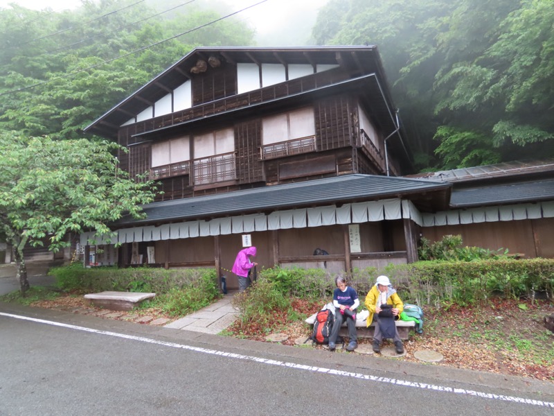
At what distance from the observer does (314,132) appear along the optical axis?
1113cm

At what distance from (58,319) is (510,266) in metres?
11.5

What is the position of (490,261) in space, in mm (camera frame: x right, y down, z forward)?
(4830, 1198, 6645)

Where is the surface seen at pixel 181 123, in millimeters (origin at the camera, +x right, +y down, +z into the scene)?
(-4342, -3840, 13305)

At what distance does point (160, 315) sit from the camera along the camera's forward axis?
27.5 ft

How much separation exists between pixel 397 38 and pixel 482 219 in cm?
1654

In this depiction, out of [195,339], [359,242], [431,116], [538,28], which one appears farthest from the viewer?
[431,116]

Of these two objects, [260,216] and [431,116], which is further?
[431,116]

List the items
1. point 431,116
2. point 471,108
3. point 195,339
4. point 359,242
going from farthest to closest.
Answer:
point 431,116
point 471,108
point 359,242
point 195,339

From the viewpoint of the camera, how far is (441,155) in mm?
20891

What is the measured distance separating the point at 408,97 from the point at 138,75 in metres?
19.9

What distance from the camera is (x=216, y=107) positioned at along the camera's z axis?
13.1m

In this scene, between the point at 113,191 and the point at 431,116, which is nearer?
the point at 113,191

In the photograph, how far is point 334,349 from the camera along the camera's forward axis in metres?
5.37

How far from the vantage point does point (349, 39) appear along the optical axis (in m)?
22.9

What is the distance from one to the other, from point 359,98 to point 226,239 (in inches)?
306

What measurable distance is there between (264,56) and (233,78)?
5.77 ft

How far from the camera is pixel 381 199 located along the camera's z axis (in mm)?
8781

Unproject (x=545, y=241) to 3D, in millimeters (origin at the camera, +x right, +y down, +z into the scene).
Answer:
(10486, 1312, 11484)

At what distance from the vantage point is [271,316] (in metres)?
6.90

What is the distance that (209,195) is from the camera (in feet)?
41.7

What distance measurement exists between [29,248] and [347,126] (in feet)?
95.0

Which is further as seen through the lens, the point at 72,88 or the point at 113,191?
the point at 72,88
